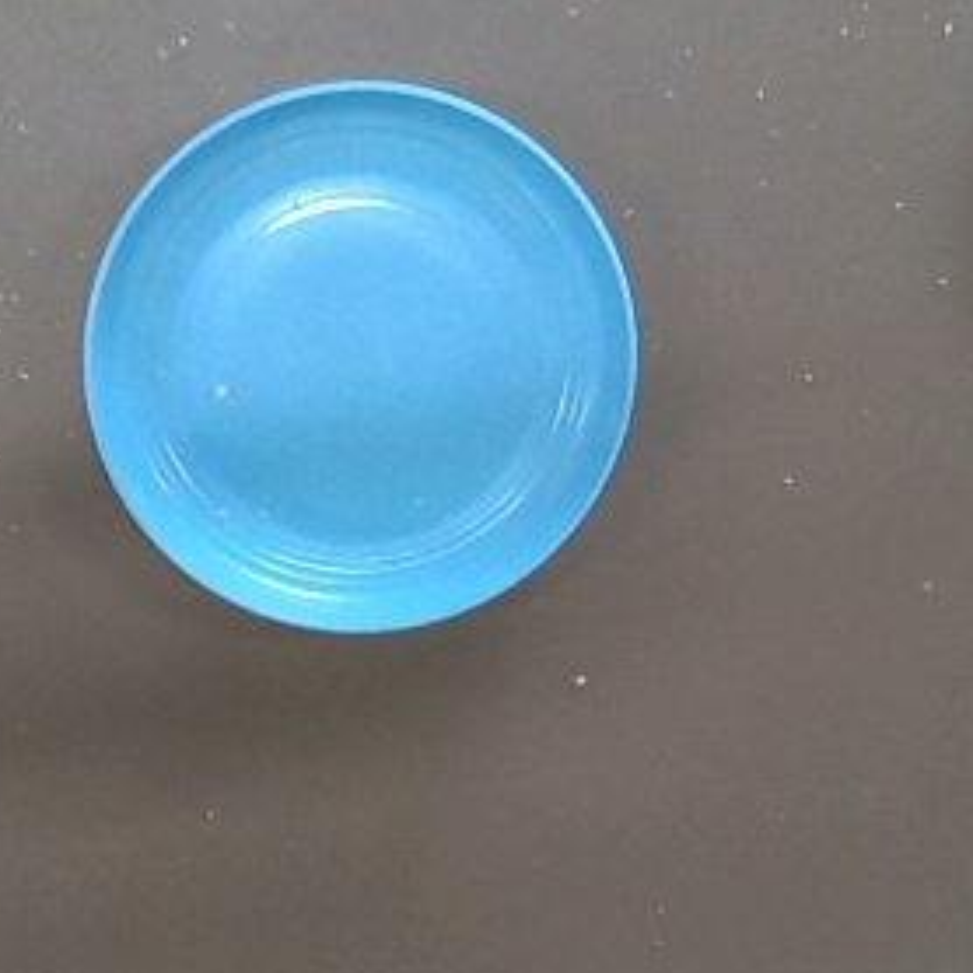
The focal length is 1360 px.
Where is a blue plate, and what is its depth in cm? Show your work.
Position in the image: (362, 341)
Endpoints: (238, 603), (484, 111)
Size in the image = sqrt((484 - 238)^2 + (603 - 111)^2) = 550 px
Physical size ≈ 19.8 cm
Distance from the camera = focal length * physical size / size in the image = 1360 * 19.8 / 550 = 49.0 cm
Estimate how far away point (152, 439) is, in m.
0.503
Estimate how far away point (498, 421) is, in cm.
51.2
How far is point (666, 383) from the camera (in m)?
0.523
